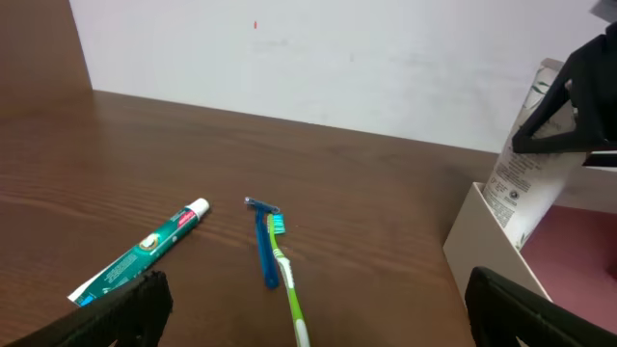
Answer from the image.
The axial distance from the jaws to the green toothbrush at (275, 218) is 23.0cm.
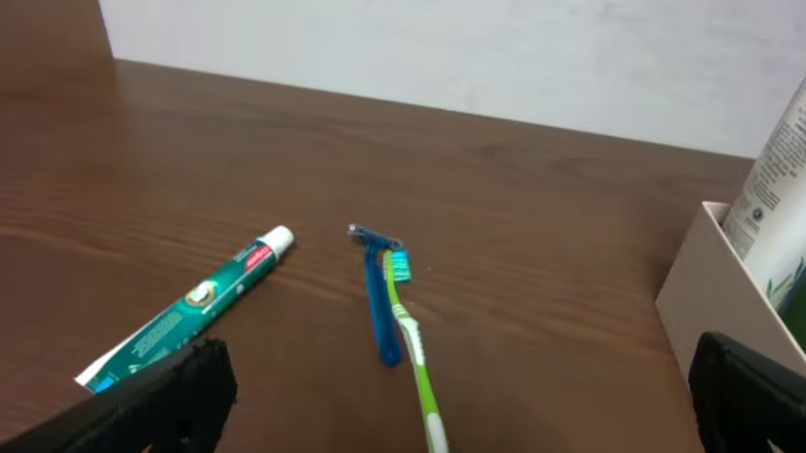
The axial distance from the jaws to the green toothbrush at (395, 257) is 22.9cm.
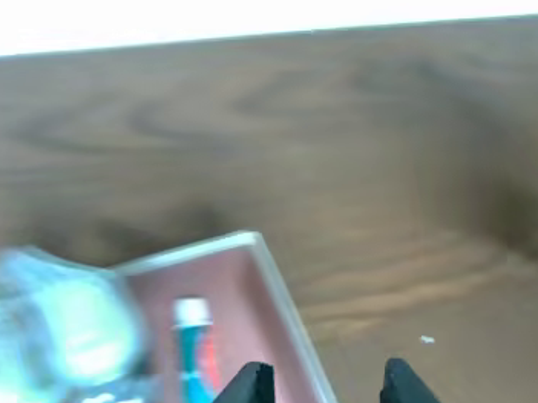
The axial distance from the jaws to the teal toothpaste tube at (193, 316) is 23.4cm.
